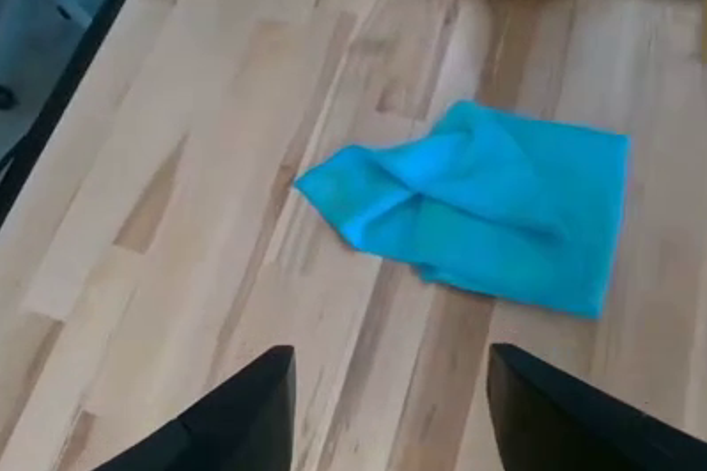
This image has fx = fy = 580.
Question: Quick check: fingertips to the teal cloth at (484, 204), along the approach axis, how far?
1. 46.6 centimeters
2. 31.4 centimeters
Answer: 2

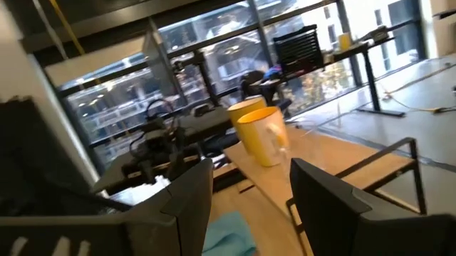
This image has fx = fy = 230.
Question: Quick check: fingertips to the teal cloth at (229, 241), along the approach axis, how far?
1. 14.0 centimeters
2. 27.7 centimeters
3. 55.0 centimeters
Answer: 2

